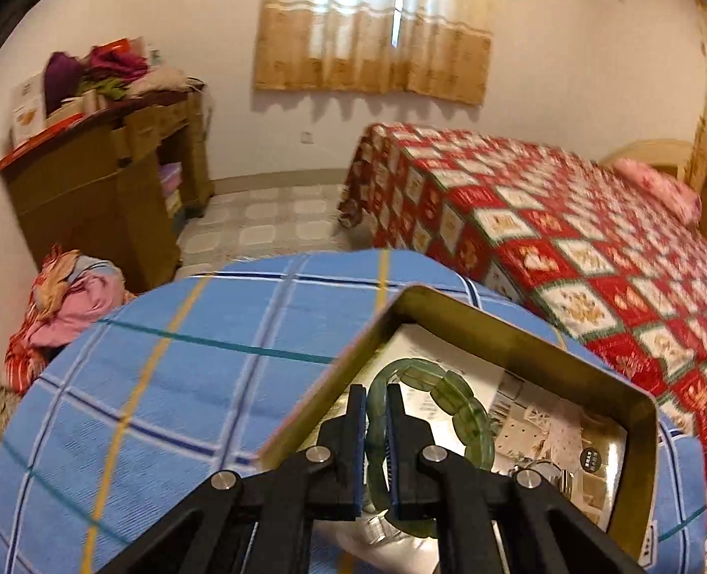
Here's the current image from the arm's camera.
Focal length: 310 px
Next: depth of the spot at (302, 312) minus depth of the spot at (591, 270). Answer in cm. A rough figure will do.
Roughly -10 cm
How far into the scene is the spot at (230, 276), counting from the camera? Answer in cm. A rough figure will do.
Roughly 26 cm
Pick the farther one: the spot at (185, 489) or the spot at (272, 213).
The spot at (272, 213)
